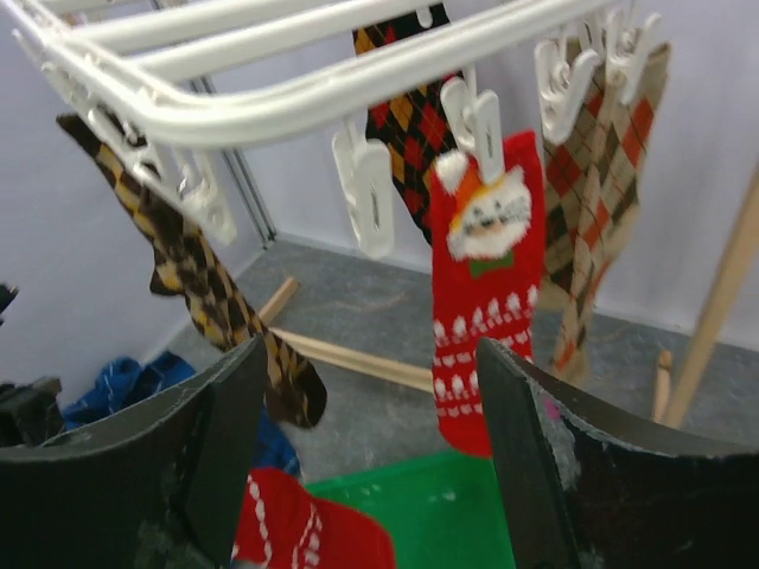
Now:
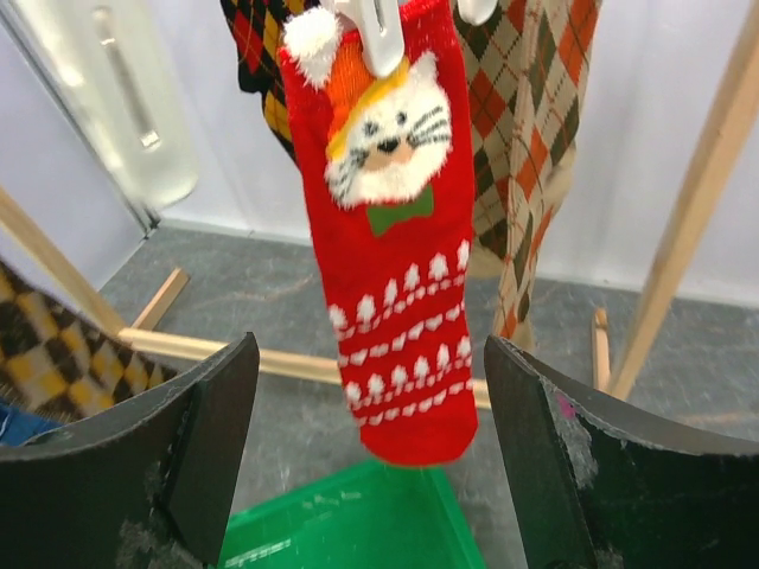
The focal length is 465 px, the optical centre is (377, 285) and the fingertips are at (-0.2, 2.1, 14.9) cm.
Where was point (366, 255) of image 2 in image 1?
[464, 290]
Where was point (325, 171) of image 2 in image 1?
[446, 236]
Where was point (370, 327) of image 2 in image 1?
[461, 340]
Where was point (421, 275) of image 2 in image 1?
[500, 307]
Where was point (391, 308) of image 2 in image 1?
[477, 328]
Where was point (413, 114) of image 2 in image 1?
[505, 203]
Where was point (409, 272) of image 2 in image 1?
[492, 304]
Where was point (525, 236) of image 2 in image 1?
[587, 280]
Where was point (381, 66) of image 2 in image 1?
[488, 178]
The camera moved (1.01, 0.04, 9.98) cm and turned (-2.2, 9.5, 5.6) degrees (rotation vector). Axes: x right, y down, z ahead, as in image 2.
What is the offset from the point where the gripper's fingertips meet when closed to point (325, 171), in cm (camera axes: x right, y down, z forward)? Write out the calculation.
In image 1: (446, 236)
Lens distortion: small
With the camera's turn undone = (446, 236) rotated by (2.2, -9.5, -5.6) degrees = (363, 216)
Disparity in y = 216 - 171 = 45 px
Pixels from centre = 216 - 285 = -69 px
Depth = (focal length * move down - pixels from centre * move ahead) / disparity = (465 * 0.04 - (-69) * 9.98) / 45 = (18.6 - (-688.62)) / 45 = 707.22 / 45 = 15.7 cm
Right of the camera = (x - centre x) * depth / focal length = (325 - 377) * 15.7 / 465 = -1.8 cm
Down from the camera = (y - centre y) * depth / focal length = (171 - 285) * 15.7 / 465 = -3.8 cm
Offset = (right, down, depth) - fingertips = (-1.8, -3.8, 15.7) - (-0.2, 2.1, 14.9) = (-1.6, -5.9, 0.8) cm
Between the fingers? no
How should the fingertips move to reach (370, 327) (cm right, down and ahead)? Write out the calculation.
In image 1: (461, 340)
Lens distortion: small
With the camera's turn undone = (461, 340) rotated by (2.2, -9.5, -5.6) degrees = (387, 317)
Disparity in x = 387 - 370 = 17 px
Pixels from centre = 387 - 377 = 10 px
Depth = (focal length * move right - pixels from centre * move ahead) / disparity = (465 * 1.01 - 10 * 9.98) / 17 = (469.65 - 99.8) / 17 = 369.85 / 17 = 21.8 cm
Right of the camera = (x - centre x) * depth / focal length = (370 - 377) * 21.8 / 465 = -0.3 cm
Down from the camera = (y - centre y) * depth / focal length = (327 - 285) * 21.8 / 465 = 2.0 cm
Offset = (right, down, depth) - fingertips = (-0.3, 2.0, 21.8) - (-0.2, 2.1, 14.9) = (-0.1, -0.1, 6.9) cm
Between the fingers? no
